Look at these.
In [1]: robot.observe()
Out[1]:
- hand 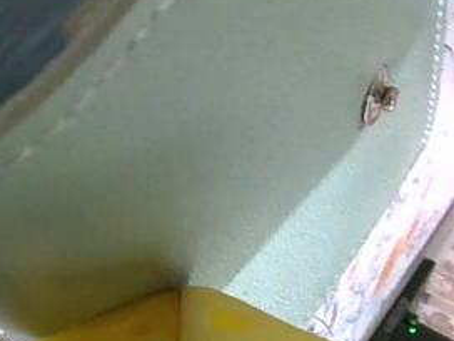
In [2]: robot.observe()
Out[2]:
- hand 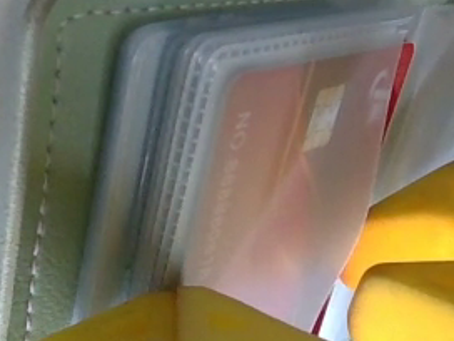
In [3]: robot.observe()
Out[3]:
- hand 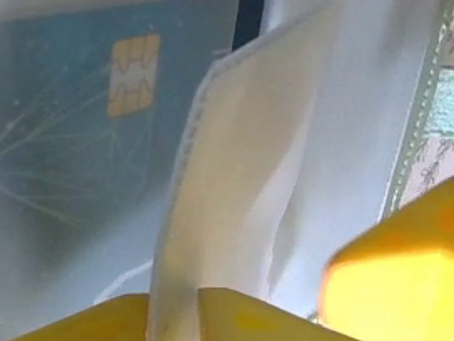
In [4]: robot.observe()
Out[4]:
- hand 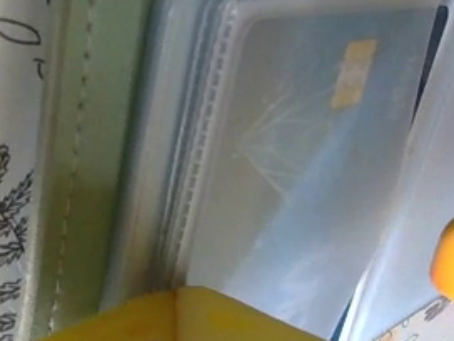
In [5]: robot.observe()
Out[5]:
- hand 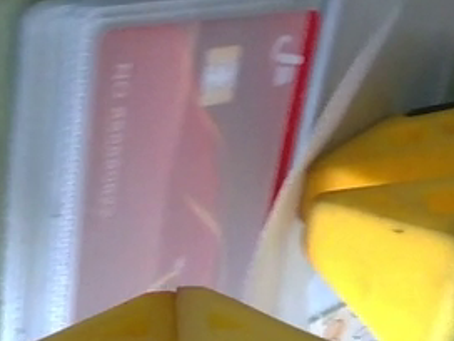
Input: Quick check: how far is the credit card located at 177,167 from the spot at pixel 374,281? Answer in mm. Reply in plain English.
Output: Roughly 47mm in a straight line.
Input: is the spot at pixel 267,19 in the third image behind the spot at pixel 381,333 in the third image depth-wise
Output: no
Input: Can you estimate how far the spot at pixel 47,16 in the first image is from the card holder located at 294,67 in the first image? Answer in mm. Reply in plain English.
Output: approx 35mm
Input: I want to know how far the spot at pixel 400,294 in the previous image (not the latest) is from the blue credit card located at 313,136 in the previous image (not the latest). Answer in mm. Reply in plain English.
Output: That's roughly 86mm.
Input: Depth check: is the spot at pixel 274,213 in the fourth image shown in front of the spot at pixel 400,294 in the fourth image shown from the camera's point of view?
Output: yes
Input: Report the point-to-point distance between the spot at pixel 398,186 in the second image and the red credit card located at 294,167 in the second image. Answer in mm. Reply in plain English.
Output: Around 68mm.
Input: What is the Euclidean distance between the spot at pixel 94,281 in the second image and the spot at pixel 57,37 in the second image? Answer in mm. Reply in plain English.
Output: approx 36mm
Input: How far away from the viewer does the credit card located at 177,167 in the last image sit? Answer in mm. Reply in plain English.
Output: Estimated at 121mm.
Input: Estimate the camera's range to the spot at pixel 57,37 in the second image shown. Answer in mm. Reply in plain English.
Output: Maybe 71mm.
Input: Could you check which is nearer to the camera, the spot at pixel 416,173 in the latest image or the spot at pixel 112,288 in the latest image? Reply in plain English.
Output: the spot at pixel 112,288 in the latest image
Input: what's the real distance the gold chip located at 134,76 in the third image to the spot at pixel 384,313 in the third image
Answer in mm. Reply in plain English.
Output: About 72mm apart.
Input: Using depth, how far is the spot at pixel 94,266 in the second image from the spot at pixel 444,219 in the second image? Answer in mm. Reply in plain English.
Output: About 76mm.
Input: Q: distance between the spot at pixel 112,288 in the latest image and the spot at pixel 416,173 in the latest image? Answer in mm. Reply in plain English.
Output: Looks like 77mm.
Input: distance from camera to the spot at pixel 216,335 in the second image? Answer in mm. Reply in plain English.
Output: Its depth is about 80mm.
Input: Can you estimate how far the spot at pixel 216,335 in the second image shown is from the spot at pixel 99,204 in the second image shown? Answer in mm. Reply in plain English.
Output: Approximately 22mm.
